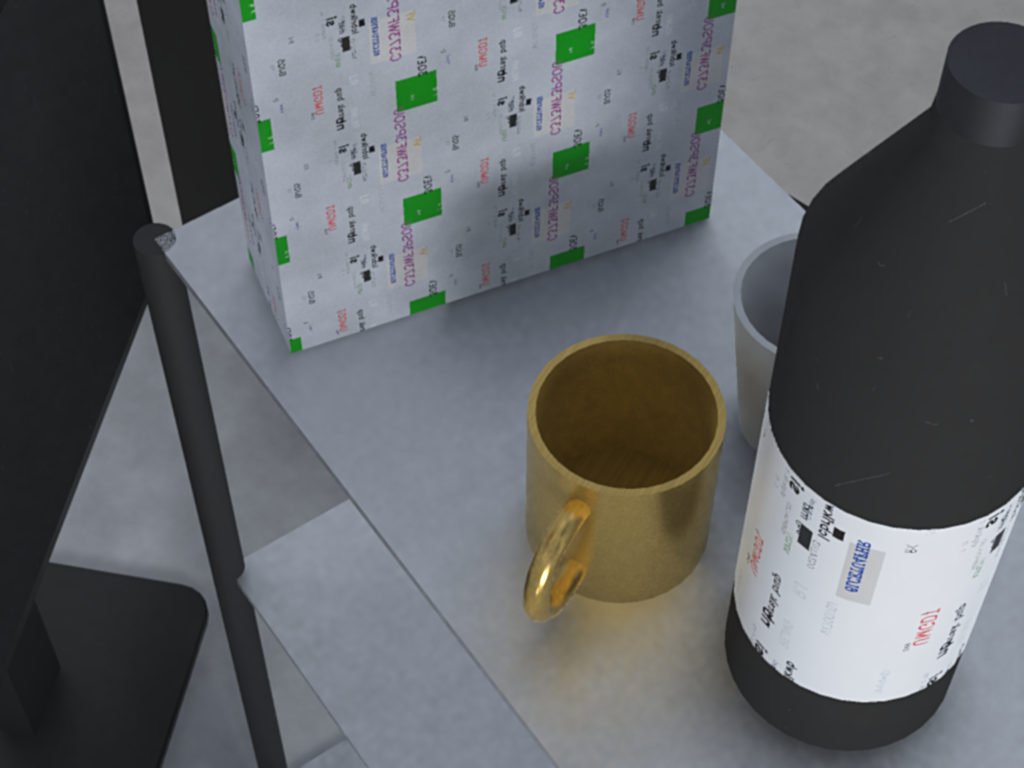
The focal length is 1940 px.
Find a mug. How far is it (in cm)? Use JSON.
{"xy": [623, 441], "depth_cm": 79.5}
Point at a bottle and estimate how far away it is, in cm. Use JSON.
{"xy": [891, 420], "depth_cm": 55.8}
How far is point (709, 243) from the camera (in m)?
0.870
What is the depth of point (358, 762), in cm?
133.9
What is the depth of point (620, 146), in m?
0.814
